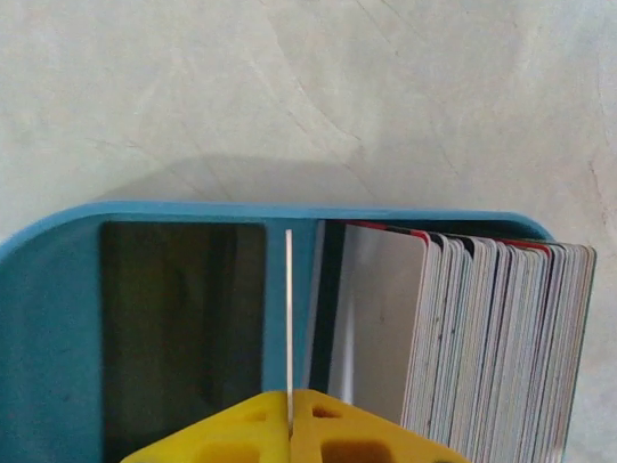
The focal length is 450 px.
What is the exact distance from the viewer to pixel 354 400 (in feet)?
0.444

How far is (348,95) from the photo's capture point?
0.554 ft

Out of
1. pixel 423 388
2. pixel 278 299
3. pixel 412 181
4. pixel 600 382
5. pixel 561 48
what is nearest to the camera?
pixel 423 388

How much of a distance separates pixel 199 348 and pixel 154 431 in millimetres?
32

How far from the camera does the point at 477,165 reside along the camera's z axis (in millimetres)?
199

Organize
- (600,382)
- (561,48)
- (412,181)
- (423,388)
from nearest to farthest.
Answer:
(423,388), (412,181), (561,48), (600,382)

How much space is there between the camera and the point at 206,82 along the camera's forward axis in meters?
0.146

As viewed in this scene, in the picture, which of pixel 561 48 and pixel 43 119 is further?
pixel 561 48

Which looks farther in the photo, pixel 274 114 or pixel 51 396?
pixel 274 114

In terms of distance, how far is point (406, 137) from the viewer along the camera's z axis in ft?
0.597

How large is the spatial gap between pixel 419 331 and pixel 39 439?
118mm

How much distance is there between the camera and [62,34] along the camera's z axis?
127mm

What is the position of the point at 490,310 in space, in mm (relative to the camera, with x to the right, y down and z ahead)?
(52, 23, 129)

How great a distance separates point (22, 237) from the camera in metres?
0.122

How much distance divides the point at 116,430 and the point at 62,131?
96mm

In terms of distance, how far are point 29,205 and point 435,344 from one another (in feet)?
0.402

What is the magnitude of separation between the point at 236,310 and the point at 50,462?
0.244ft

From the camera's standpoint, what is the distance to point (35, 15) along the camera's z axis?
124 mm

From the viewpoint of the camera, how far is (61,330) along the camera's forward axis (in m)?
0.130

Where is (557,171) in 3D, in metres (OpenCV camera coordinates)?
(0.119, -0.028, 0.221)

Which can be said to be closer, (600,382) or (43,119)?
(43,119)

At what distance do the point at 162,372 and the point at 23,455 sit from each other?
4.6cm

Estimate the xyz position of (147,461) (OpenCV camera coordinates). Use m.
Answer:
(-0.023, 0.033, 0.062)
